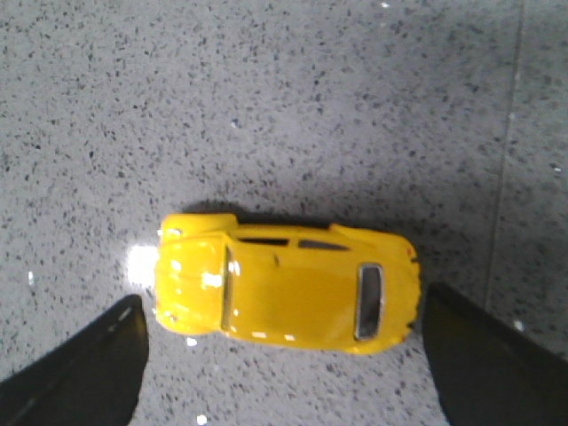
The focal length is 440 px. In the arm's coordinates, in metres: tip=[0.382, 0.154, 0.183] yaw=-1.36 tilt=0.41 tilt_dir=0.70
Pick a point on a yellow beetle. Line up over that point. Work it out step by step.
Yellow beetle: pixel (335, 287)
Going straight down, the gripper lands at: (310, 296)
Error right in the image ≈ 0.009 m
Error up in the image ≈ 0.003 m
Image right, in the arm's axes = (cos(yaw), sin(yaw)) = (cos(-1.36), sin(-1.36)) = (0.209, -0.978)
Image up, in the arm's axes = (-sin(yaw), cos(yaw)) = (0.978, 0.209)
Move = error right × image right + error up × image up = 0.009 × (0.209, -0.978) + 0.003 × (0.978, 0.209) = (0.005, -0.008) m
Target = tip + move = (0.382, 0.154) + (0.005, -0.008) = (0.387, 0.146) m
Length of the move = √(0.005² + (-0.008)²) = 0.009 m
Lined up before the move (within 0.02 m)? 0.009 < 0.02, so yes
